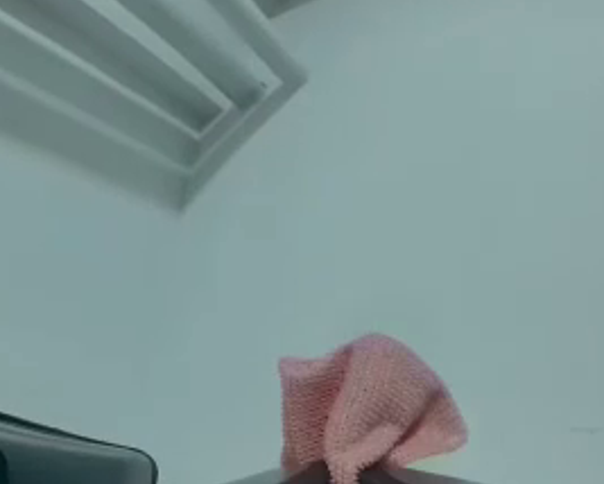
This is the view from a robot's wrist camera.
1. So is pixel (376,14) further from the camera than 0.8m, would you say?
yep
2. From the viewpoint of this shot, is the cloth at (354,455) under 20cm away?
yep
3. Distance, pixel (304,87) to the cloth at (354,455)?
Just about 131.7cm.
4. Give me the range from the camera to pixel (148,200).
Maybe 129.8cm.
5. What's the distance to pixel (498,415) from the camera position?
The camera is 56.1cm from pixel (498,415).
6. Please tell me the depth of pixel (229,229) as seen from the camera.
Looks like 118.5cm.
